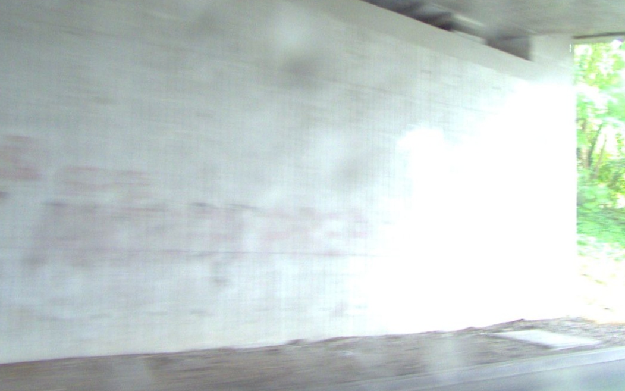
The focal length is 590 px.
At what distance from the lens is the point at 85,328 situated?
6.47m

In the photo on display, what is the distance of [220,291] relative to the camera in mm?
7412

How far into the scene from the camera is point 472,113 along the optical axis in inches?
401

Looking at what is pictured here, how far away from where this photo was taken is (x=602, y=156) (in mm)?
20716

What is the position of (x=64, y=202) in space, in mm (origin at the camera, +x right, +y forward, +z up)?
(-2780, 6463, -77)

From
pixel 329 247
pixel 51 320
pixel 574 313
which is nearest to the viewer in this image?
pixel 51 320

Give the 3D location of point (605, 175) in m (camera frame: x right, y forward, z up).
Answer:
(10.40, 21.39, 0.67)

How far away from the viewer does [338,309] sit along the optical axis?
27.6 feet

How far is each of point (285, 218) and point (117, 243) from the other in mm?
2311

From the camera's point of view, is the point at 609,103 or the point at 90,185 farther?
the point at 609,103

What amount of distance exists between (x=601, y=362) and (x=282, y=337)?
4.02 meters

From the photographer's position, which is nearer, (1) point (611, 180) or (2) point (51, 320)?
(2) point (51, 320)

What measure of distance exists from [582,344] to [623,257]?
337 inches

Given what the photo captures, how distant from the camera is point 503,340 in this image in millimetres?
7963

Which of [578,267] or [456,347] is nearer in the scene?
[456,347]

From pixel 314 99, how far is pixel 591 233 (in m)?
11.0

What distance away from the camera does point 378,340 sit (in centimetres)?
794

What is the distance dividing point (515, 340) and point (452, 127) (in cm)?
353

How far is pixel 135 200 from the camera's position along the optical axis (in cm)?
692

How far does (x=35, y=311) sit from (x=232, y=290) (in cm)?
235

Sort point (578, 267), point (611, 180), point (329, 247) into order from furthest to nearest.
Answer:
point (611, 180) → point (578, 267) → point (329, 247)

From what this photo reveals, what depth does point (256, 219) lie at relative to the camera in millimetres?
7792

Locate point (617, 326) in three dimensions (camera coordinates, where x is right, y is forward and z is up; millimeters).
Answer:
(4941, 9588, -2049)
